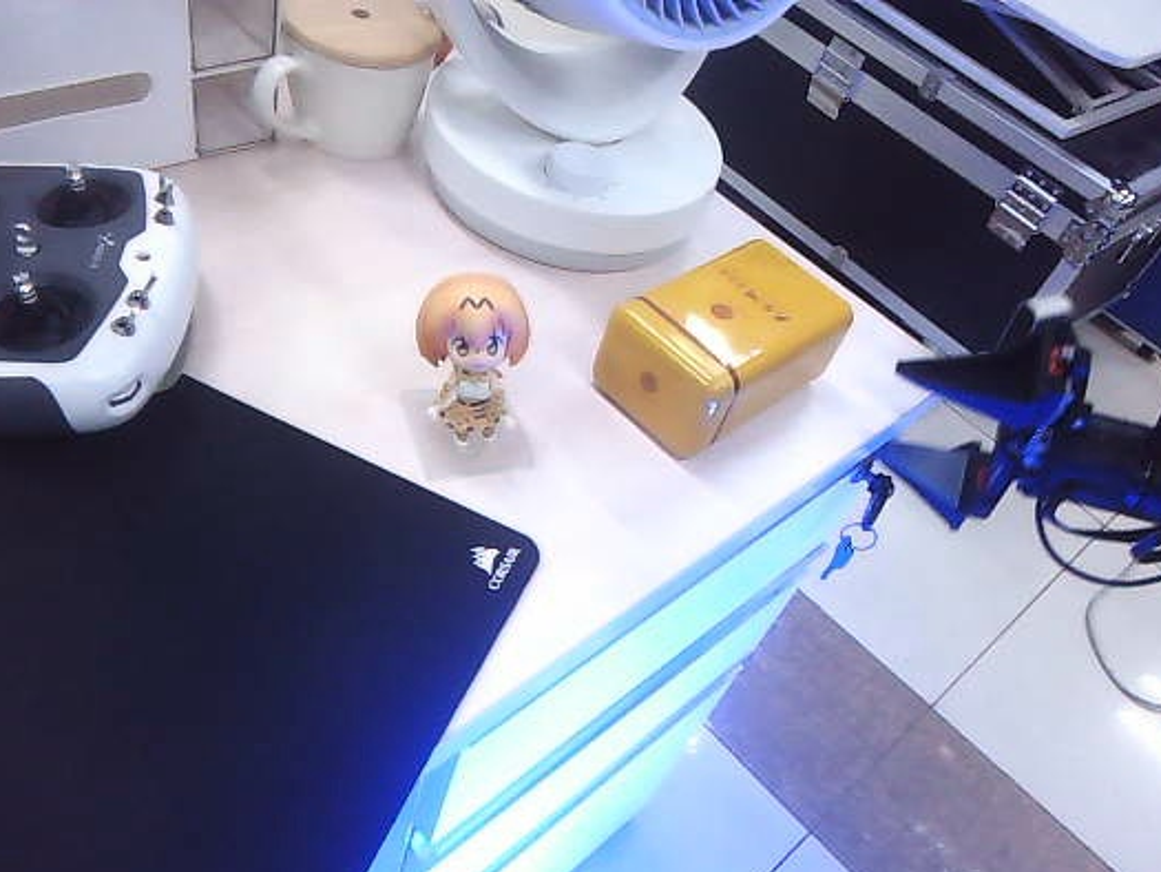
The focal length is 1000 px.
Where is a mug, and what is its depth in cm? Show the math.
Position in the image: (346, 67)
Edges: (278, 47), (421, 93)
Size in pixels = sqrt((421 - 278)^2 + (93 - 47)^2) = 150 px
True size: about 9.2 cm
Distance from the camera = focal length * true size / size in pixels = 1000 * 9.2 / 150 = 61.3 cm
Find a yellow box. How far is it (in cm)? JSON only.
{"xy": [722, 346], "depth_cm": 54.8}
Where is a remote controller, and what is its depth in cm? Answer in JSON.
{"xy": [1, 291], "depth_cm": 47.0}
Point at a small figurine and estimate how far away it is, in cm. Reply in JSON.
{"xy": [469, 355], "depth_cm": 48.7}
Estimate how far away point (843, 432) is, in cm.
62.0
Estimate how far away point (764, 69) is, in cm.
184.9
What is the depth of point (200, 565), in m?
0.460
